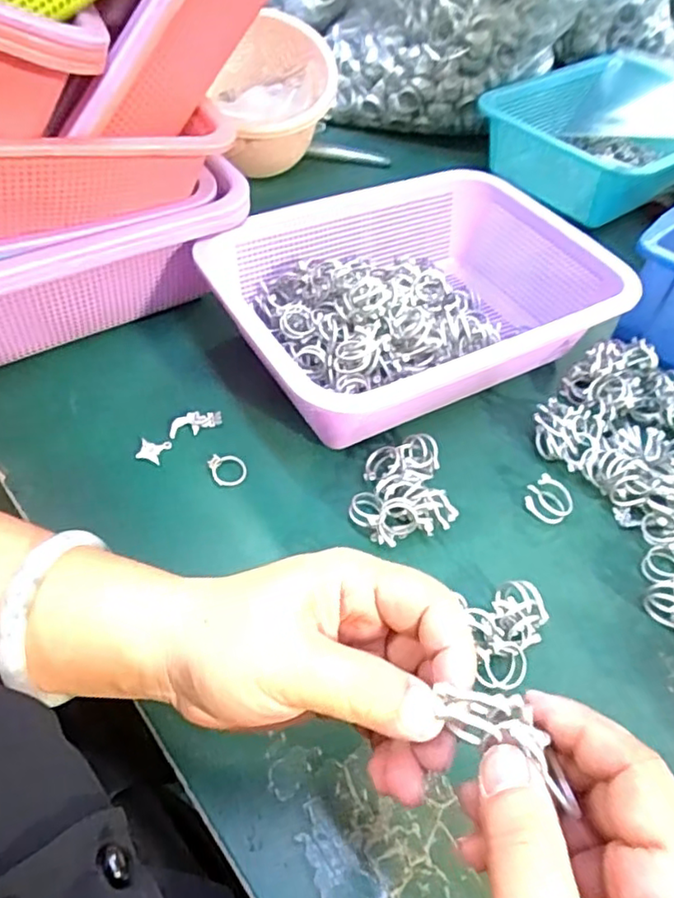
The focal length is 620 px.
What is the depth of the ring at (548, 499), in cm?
37.8
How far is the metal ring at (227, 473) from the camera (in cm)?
38.2
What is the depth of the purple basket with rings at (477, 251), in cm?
43.9
